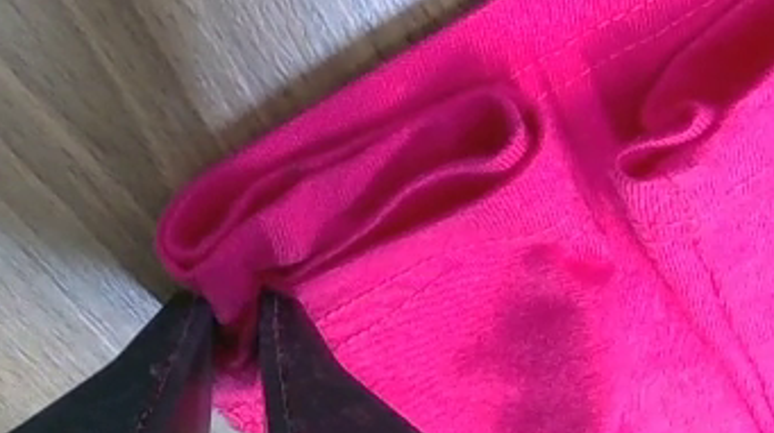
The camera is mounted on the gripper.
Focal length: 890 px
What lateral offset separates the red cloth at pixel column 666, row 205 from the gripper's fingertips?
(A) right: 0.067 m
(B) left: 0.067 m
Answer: (A) right: 0.067 m
